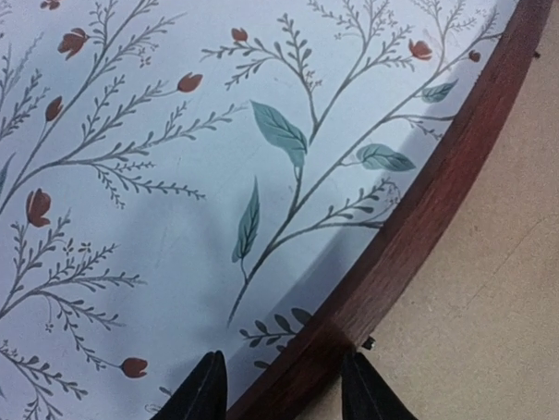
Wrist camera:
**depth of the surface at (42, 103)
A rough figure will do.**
around 4 in

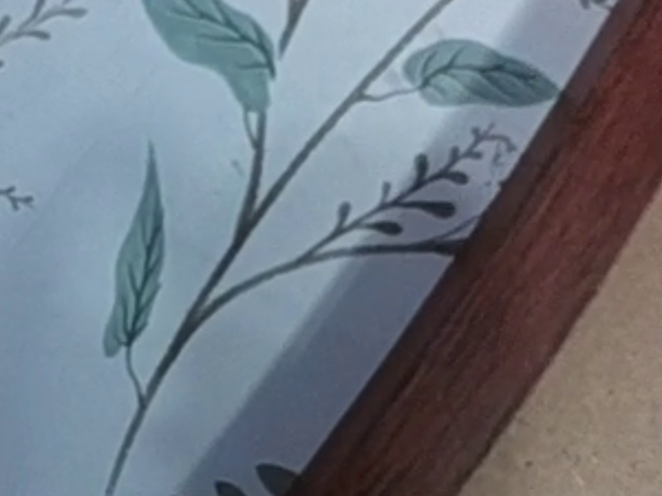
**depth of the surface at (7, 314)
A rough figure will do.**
around 4 in

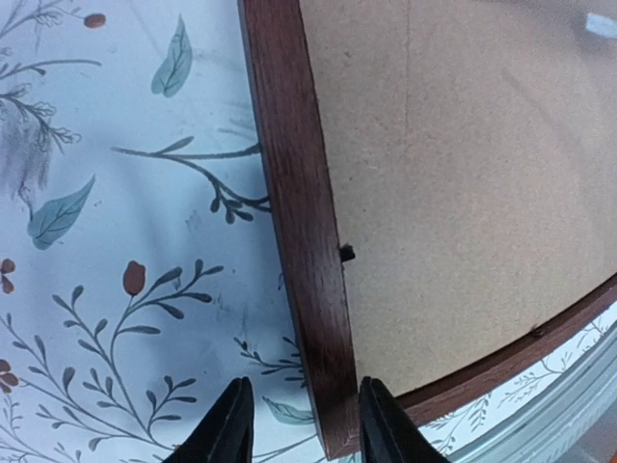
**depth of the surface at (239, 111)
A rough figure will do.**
around 4 in

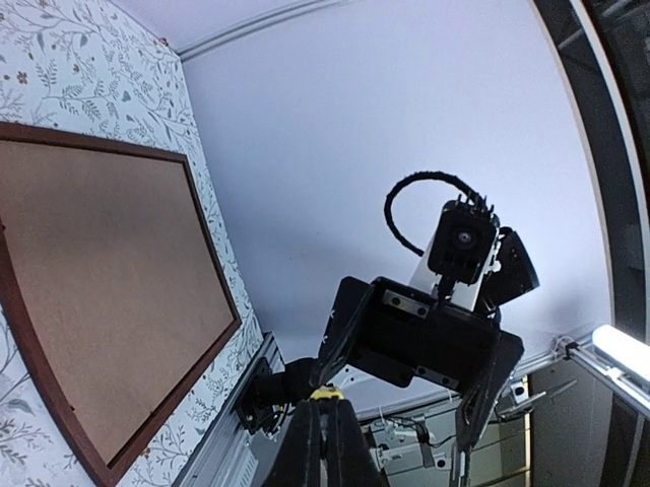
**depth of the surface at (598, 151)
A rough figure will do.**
around 79 in

